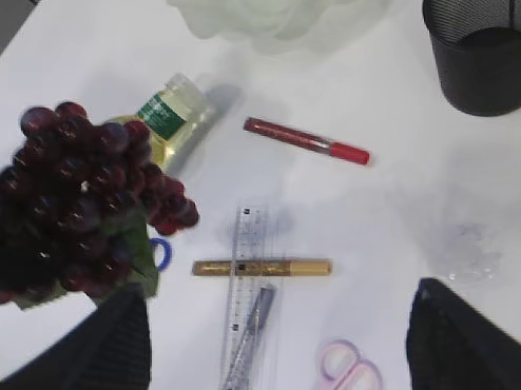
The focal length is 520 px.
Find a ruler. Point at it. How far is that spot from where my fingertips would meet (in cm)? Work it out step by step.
Where the fingertips would meet: at (275, 295), depth: about 12.1 cm
Ruler: at (251, 217), depth: about 47.3 cm
Forward = object depth - fingertip depth = 47.3 - 12.1 = 35.2 cm
Right of the fingertips: about -2.5 cm
Down from the fingertips: about 0.3 cm
Distance = sqrt(forward^2 + right^2 + down^2) = sqrt(35.2^2 + (-2.5)^2 + 0.3^2) = 35.3 cm
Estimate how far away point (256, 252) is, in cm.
45.7
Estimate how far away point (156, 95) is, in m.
0.506
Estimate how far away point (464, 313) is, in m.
0.098
